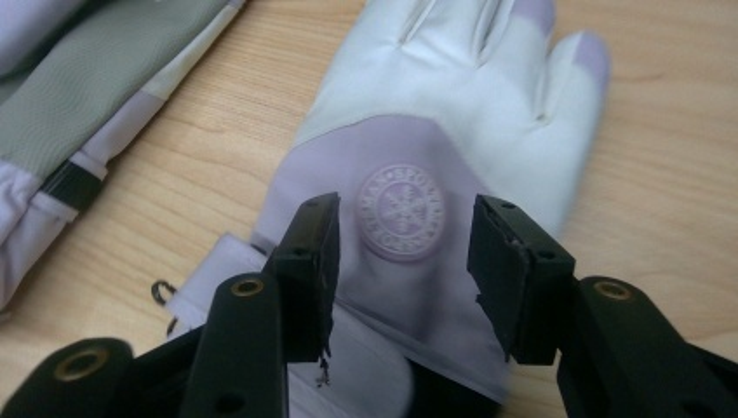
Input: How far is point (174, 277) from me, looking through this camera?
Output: I'd say 152 millimeters.
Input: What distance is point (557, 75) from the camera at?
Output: I'd say 128 millimeters.
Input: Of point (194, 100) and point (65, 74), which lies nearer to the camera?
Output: It looks like point (65, 74) is nearer.
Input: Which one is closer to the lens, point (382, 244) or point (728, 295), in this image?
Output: Going with point (382, 244).
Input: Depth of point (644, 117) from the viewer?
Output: The camera is 168 millimeters from point (644, 117).
